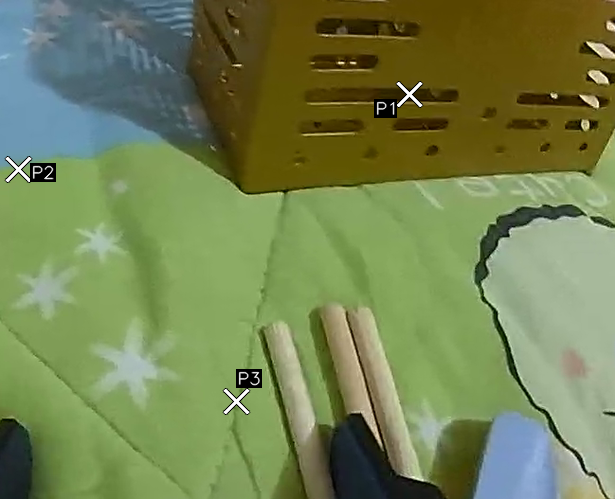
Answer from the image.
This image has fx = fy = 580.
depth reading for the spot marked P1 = 16 centimetres
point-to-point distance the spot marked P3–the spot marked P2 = 9 centimetres
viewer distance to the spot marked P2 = 15 centimetres
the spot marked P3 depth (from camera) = 12 centimetres
